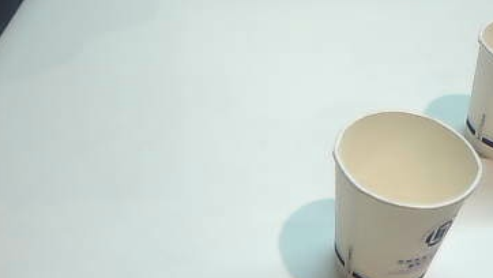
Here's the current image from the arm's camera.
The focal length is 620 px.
Operator: Does the paper cup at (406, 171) come in wider than 10 cm? (Y/N)
Robot: N
Operator: In this wrist photo, which way must the paper cup be shifted sideways to sit at the horizontal centre?
Robot: Left
